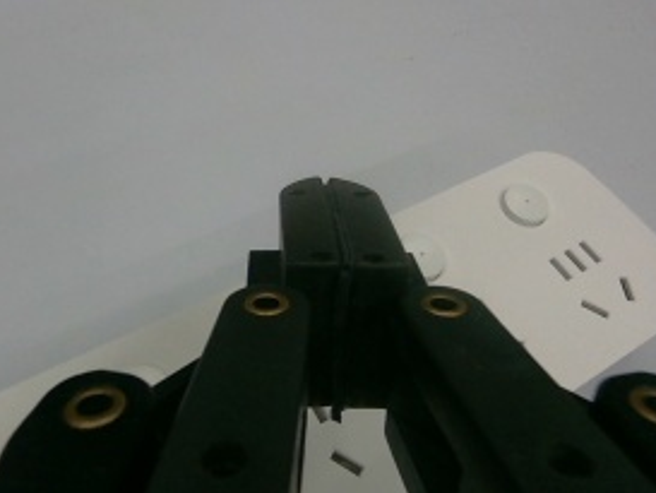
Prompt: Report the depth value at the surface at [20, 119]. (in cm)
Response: 20.1 cm

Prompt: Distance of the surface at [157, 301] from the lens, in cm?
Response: 16.7 cm

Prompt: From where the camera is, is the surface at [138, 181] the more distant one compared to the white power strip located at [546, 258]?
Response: Yes

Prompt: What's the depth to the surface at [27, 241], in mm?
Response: 172 mm

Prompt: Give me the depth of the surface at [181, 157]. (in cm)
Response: 20.2 cm

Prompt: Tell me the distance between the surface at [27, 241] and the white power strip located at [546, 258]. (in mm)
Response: 169 mm

